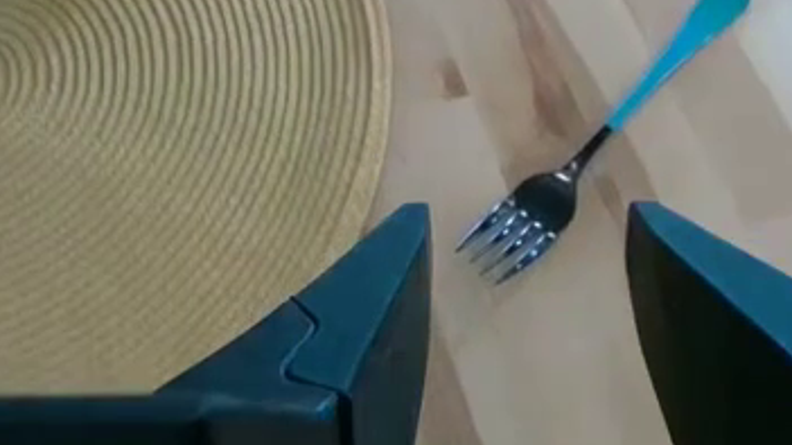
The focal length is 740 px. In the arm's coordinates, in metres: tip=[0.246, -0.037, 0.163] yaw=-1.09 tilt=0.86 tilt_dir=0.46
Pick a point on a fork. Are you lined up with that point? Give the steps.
Fork: at (544, 199)
Where the gripper would land, going straight down: (490, 405)
Offset right in the picture ≈ 0.022 m
Offset up in the picture ≈ 0.079 m
Picture right, in the arm's axes = (cos(yaw), sin(yaw)) = (cos(-1.09), sin(-1.09)) = (0.462, -0.887)
Picture up, in the arm's axes = (-sin(yaw), cos(yaw)) = (0.887, 0.462)
Move = offset right · picture right + offset up · picture up = 0.022 · (0.462, -0.887) + 0.079 · (0.887, 0.462) = (0.080, 0.017) m
Goal = tip + move = (0.246, -0.037) + (0.080, 0.017) = (0.326, -0.020) m
Length of the move = √(0.080² + 0.017²) = 0.082 m
Lined up (within 0.02 m)? 0.082 ≥ 0.02, so no
